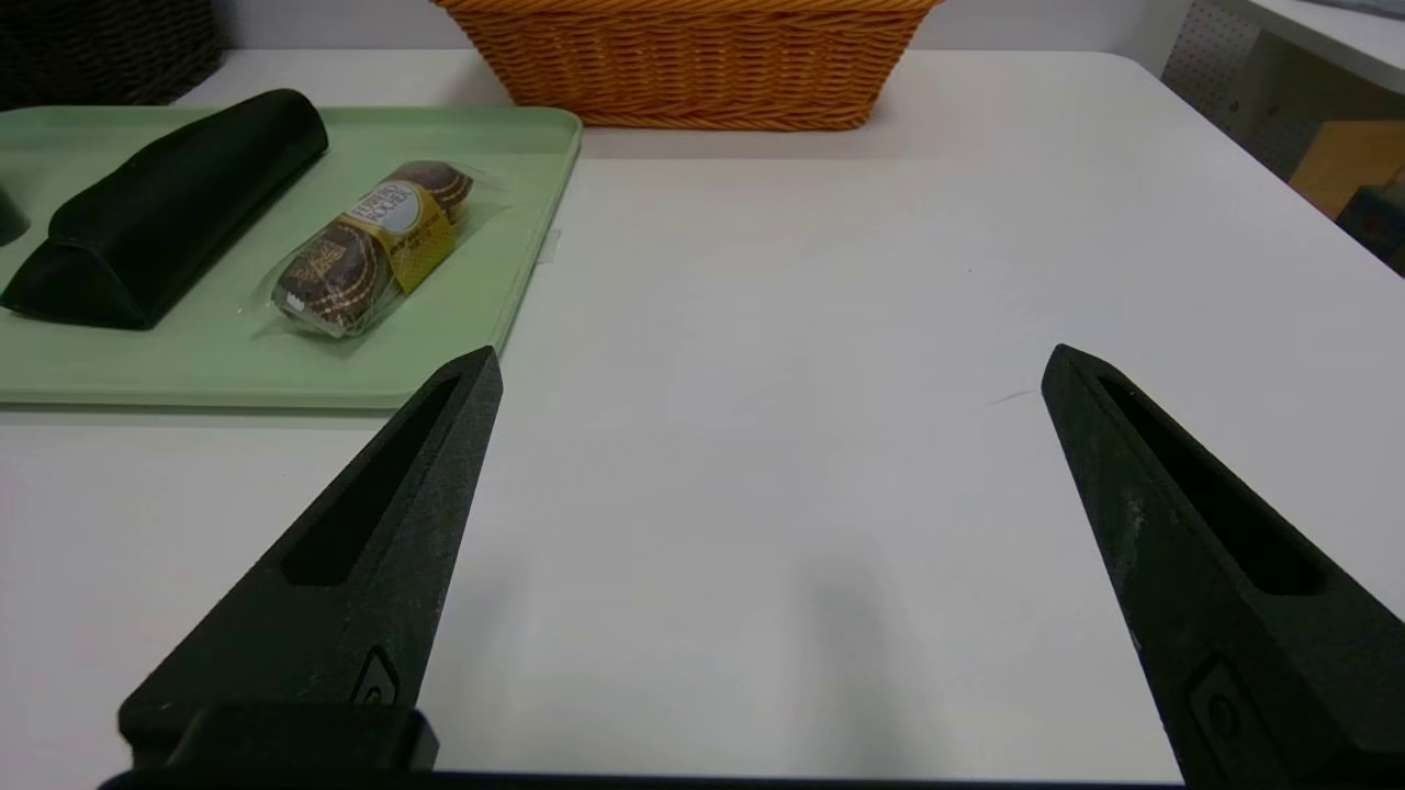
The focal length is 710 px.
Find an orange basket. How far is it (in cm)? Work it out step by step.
Pixel: (671, 64)
Opposite edges: (490, 65), (894, 65)
Apparent span = 894 − 490 = 404 px
Actual span ≈ 23.9 cm
Depth = focal length × actual span / apparent span = 710 × 23.9 / 404 = 42.0 cm
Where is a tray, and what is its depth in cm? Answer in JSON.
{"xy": [216, 358], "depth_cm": 28.8}
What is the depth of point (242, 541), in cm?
22.4
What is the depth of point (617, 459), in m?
0.250
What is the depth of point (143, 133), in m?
0.449
